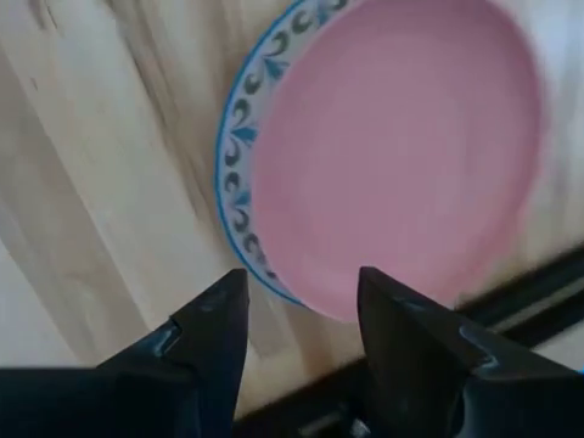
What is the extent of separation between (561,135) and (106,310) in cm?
36.5

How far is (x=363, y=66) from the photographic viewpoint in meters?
0.24

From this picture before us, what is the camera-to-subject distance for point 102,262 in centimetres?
21.8

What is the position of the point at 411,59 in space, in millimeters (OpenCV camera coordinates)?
(74, -100, 249)

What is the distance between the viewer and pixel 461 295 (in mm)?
349

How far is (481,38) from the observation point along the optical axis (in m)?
0.25

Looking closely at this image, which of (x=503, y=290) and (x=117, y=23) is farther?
(x=503, y=290)

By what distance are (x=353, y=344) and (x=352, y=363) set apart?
0.02 metres

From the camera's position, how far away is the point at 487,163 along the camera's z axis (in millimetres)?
306

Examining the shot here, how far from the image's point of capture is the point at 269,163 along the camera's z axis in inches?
8.93

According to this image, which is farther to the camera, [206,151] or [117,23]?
[206,151]

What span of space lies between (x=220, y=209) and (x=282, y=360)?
0.14m

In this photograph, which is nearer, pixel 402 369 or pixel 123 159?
pixel 402 369

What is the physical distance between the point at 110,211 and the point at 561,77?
0.33 m

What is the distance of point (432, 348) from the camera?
73 millimetres

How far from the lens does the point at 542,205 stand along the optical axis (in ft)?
1.15

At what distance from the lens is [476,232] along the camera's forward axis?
32.7 centimetres

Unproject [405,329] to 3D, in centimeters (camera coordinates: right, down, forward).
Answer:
(2.4, 2.3, 8.3)

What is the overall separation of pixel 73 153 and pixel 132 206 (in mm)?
40

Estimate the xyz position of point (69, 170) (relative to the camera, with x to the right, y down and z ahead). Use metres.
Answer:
(-0.115, -0.025, 0.196)

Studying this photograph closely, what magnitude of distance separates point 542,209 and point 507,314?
0.321ft

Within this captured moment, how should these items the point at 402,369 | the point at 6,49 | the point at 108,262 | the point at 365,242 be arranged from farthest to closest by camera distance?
the point at 365,242 > the point at 108,262 > the point at 6,49 > the point at 402,369

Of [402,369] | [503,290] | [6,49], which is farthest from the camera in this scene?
[503,290]
